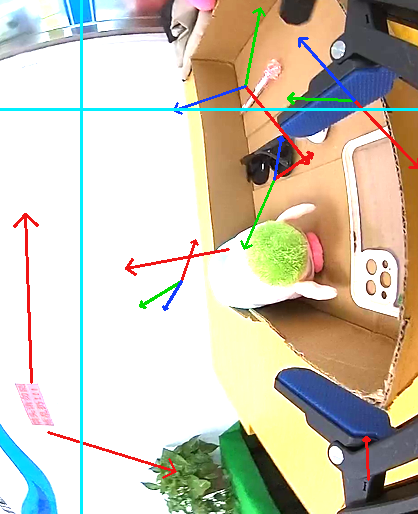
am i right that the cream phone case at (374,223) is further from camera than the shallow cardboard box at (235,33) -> no
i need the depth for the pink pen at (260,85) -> I'd say 0.343 metres.
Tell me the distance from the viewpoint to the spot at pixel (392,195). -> Around 0.188 metres.
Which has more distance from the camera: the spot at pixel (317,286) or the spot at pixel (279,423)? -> The spot at pixel (279,423) is the farther one.
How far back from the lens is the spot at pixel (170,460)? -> It's 0.883 metres away.
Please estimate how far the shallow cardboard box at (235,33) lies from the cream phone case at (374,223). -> That's roughly 0.345 metres.
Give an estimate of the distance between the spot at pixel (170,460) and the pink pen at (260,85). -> I get 1.214 metres.
